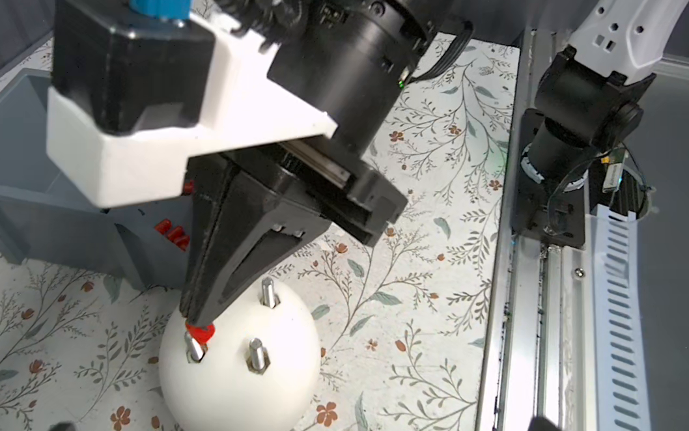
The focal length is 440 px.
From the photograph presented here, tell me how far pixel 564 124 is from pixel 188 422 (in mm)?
431

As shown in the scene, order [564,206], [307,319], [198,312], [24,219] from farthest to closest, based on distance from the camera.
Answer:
[564,206] > [24,219] > [307,319] > [198,312]

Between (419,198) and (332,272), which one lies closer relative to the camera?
(332,272)

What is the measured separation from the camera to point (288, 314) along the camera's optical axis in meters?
0.305

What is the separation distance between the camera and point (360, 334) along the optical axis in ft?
1.358

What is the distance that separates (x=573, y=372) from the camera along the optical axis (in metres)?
0.414

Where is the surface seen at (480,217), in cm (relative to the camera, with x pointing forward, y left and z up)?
(50.9, -14.8, -0.1)

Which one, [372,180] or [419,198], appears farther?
[419,198]

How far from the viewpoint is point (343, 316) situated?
422 mm

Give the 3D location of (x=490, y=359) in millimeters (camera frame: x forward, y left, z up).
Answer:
(415, -126, -119)

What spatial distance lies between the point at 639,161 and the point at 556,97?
0.193 metres

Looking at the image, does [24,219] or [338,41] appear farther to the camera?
[24,219]

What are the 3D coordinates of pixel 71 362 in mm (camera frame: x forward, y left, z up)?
(370, 243, -122)

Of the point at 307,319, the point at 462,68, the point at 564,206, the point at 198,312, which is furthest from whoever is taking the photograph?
the point at 462,68

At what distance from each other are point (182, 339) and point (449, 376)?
23.4cm

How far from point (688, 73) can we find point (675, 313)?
1.364 feet

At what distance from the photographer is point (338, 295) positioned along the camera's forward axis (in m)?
0.435

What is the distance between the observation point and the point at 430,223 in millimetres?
497

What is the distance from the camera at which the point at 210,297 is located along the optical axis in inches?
7.26

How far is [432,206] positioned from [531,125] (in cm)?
19.3

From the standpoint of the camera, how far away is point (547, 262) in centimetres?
48.3

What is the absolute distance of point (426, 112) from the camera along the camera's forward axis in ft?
1.996

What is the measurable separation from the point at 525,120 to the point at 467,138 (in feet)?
0.281
